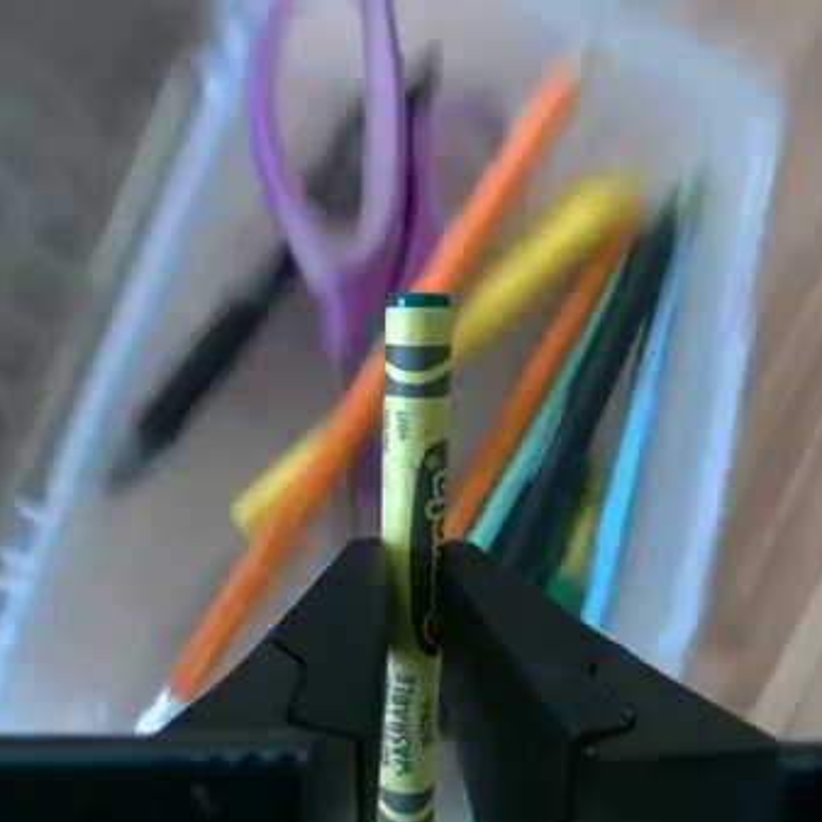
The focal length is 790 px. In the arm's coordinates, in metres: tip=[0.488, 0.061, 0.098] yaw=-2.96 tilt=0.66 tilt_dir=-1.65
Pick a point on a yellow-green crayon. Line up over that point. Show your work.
Yellow-green crayon: pixel (415, 528)
Where the gripper would land: (328, 624)
Error right in the image: about -0.005 m (measured in the arm's xy plane; from this camera angle, the point appears right of the landing spot)
Error up in the image: about 0.005 m
Image right, in the arm's axes = (cos(yaw), sin(yaw)) = (cos(-2.96), sin(-2.96)) = (-0.984, -0.181)
Image up, in the arm's axes = (-sin(yaw), cos(yaw)) = (0.181, -0.984)
Move = error right * image right + error up * image up = -0.005 * (-0.984, -0.181) + 0.005 * (0.181, -0.984) = (0.006, -0.004) m
Goal = tip + move = (0.488, 0.061) + (0.006, -0.004) = (0.494, 0.057) m
Length of the move = sqrt(0.006^2 + (-0.004)^2) = 0.007 m
Already lined up (within 0.02 m)? 0.007 < 0.02, so yes
